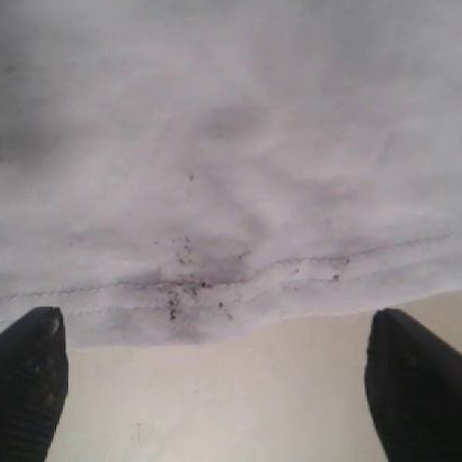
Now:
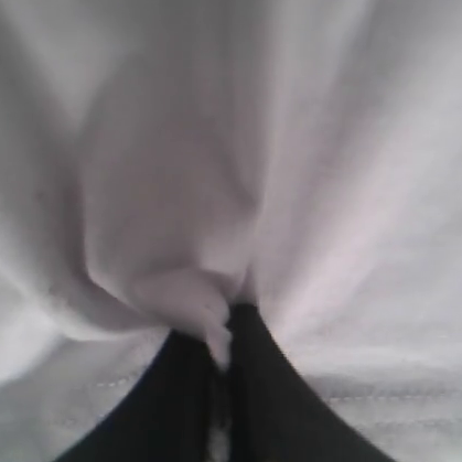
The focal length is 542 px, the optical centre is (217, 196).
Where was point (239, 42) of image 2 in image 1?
out of view
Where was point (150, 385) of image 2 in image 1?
on the gripper
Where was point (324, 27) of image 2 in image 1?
out of view
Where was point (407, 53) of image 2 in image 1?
out of view
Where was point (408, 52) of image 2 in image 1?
out of view
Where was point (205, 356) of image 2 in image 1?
on the gripper
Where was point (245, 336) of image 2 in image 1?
on the gripper
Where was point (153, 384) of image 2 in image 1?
on the gripper
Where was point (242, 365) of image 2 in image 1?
on the gripper
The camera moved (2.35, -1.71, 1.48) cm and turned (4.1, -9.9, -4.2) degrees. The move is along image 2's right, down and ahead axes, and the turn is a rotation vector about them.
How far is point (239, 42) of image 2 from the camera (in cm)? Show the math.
Same point in image 1: out of view, so can't triangulate
Estimated depth ≈ 9.9 cm
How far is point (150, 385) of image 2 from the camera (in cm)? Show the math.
Same point in image 1: it moves with the camera, so can't triangulate
Estimated depth ≈ 8.4 cm
